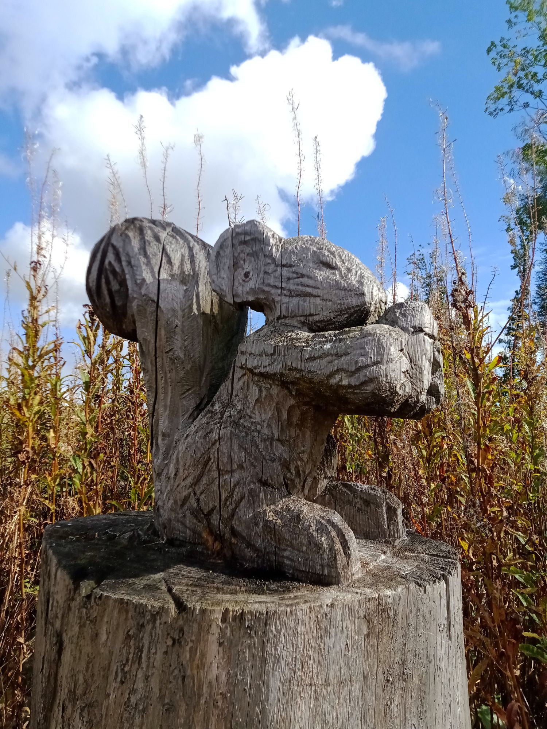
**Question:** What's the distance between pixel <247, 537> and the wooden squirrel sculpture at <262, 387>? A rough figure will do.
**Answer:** Around 157 mm, point to point.

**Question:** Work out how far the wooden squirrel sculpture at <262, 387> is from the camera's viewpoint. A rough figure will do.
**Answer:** The depth is 612 mm.

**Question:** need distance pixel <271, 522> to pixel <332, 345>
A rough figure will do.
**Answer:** 187 mm

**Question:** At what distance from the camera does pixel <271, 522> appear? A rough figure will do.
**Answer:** About 566 mm.

